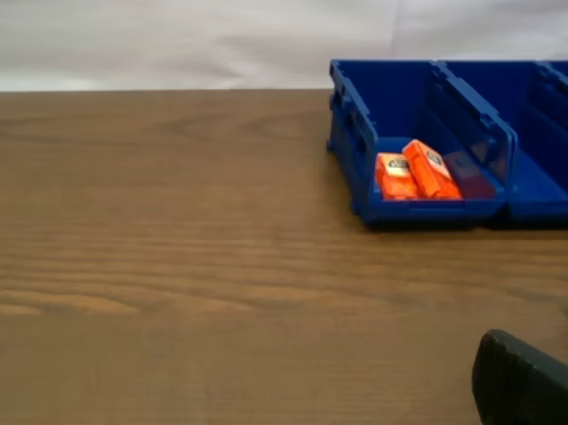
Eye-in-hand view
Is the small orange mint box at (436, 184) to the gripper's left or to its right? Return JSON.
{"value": "right"}
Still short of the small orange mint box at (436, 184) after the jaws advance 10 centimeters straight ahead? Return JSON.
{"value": true}
